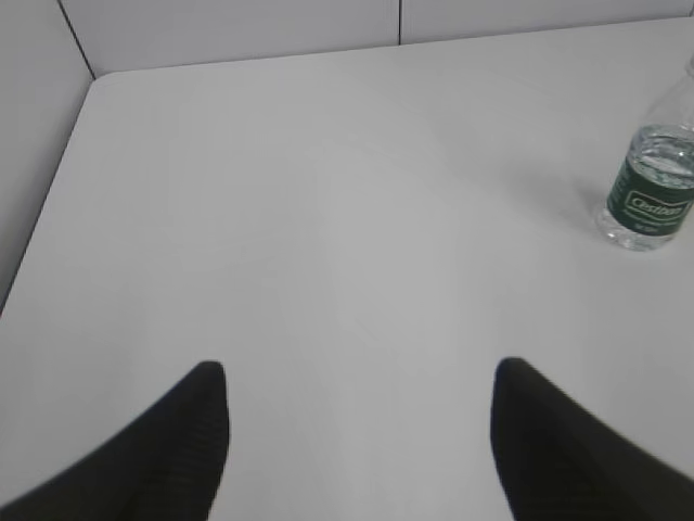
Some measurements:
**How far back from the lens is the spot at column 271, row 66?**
Approximately 70.1 centimetres

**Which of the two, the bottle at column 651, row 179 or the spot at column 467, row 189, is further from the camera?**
The spot at column 467, row 189

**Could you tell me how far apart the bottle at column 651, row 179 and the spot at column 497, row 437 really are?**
Approximately 35.8 centimetres

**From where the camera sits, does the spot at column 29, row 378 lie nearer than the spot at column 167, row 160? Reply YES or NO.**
YES

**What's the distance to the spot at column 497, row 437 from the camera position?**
Approximately 11.6 centimetres

